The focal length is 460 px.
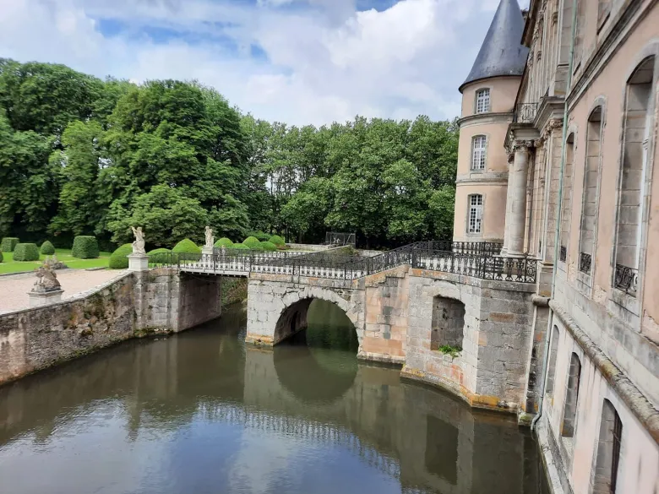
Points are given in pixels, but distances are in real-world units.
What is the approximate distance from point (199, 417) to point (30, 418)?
4.21 metres

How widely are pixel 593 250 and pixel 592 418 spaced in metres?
2.39

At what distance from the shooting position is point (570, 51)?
9.07 m

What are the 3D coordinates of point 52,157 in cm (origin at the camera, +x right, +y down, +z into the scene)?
(-1790, -579, 2950)

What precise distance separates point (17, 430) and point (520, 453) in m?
11.9

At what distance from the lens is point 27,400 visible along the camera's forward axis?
1256 cm

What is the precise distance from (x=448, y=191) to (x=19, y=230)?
29839 mm

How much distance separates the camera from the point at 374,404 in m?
13.4

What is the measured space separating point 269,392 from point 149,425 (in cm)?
378

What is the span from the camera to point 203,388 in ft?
46.9

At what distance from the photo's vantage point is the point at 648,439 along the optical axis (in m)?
4.34

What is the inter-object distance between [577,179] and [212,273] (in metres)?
14.4

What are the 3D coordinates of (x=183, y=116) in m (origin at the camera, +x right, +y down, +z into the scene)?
(-9.38, -8.43, 29.36)

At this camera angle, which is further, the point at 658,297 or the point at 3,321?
the point at 3,321

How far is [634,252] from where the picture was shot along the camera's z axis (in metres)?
5.58

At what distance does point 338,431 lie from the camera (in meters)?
11.8

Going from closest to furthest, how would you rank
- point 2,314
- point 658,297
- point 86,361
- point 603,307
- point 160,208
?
point 658,297 < point 603,307 < point 2,314 < point 86,361 < point 160,208

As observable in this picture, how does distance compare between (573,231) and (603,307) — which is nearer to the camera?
(603,307)

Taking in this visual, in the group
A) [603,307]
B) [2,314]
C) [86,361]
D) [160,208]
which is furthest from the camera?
[160,208]

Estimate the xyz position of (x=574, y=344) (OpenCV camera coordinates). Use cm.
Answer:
(413, 164, 770)

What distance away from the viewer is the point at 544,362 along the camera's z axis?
10.3m

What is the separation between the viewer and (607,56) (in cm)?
647

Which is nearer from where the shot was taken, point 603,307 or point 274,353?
point 603,307
